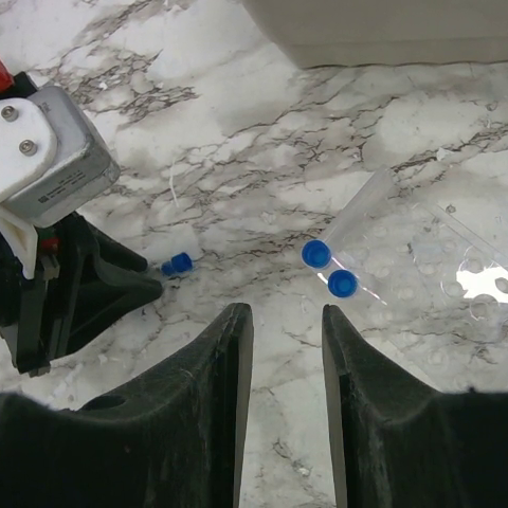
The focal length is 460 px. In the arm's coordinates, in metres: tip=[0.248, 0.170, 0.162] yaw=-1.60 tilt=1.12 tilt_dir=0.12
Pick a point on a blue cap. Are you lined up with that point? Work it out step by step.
Blue cap: at (341, 280)
Spot straight below the gripper: (363, 337)
Error right in the image ≈ 0.004 m
Error up in the image ≈ 0.022 m
Image right, in the arm's axes = (cos(yaw), sin(yaw)) = (cos(-1.60), sin(-1.60)) = (-0.029, -1.000)
Image up, in the arm's axes = (-sin(yaw), cos(yaw)) = (1.000, -0.029)
Move = error right × image right + error up × image up = 0.004 × (-0.029, -1.000) + 0.022 × (1.000, -0.029) = (0.022, -0.005) m
Goal = tip + move = (0.248, 0.170) + (0.022, -0.005) = (0.270, 0.165) m
Length of the move = √(0.022² + (-0.005)²) = 0.023 m
Lined up (within 0.02 m)? 0.023 ≥ 0.02, so no
